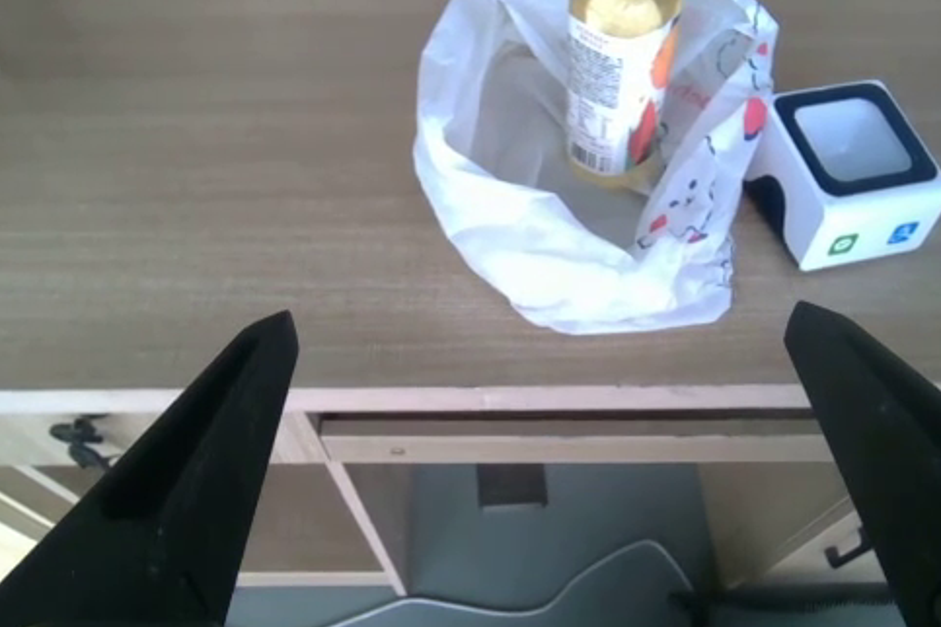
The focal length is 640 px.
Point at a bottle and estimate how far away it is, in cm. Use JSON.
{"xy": [624, 24], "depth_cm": 36.7}
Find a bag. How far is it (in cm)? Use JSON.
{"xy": [606, 259], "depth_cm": 33.7}
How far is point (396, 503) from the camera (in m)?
0.87
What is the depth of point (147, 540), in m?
0.08
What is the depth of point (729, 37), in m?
0.43
